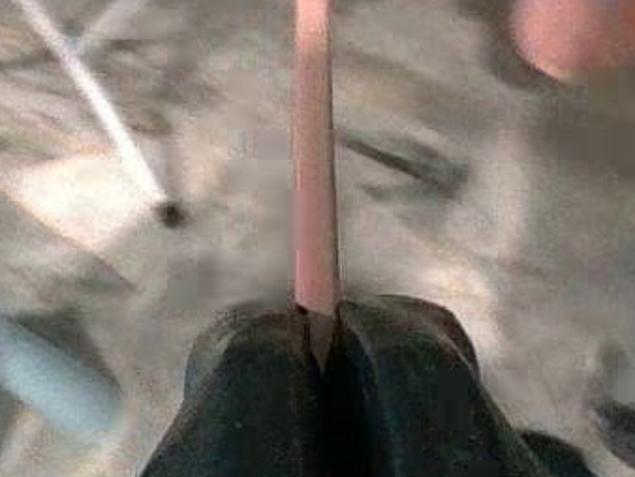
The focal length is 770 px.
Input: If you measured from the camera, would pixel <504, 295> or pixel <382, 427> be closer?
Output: pixel <382, 427>
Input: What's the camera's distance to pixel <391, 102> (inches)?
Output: 43.0
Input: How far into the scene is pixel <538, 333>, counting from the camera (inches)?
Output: 35.3
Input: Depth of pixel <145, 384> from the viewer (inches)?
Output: 35.1
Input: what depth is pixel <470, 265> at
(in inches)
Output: 37.3
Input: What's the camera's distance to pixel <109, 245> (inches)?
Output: 39.3
